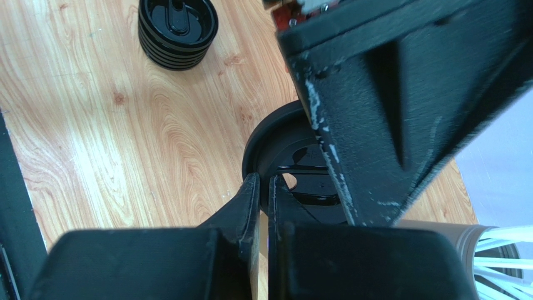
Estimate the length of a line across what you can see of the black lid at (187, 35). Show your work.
True span ≈ 8.8 cm
Edges: (139, 35), (215, 35)
Apparent span = 215 − 139 = 76 px
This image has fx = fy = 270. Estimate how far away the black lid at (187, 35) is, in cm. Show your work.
Distance = focal length × true span / apparent span = 270 × 8.8 / 76 = 31.3 cm
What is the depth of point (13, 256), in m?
0.279
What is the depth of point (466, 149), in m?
0.548
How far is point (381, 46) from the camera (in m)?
0.071
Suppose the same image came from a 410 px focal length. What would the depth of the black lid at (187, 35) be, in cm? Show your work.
Distance = focal length × true span / apparent span = 410 × 8.8 / 76 = 47.5 cm
